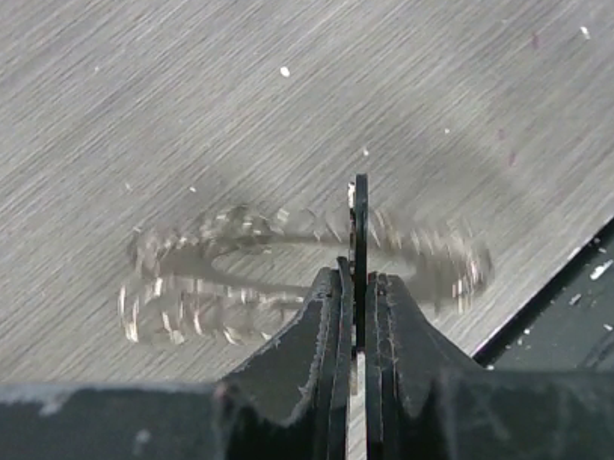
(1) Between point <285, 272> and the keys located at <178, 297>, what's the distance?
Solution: 0.056 m
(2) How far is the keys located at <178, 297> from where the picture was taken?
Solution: 0.316 m
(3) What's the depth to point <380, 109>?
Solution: 0.328 m
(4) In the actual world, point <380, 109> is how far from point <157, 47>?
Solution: 0.123 m
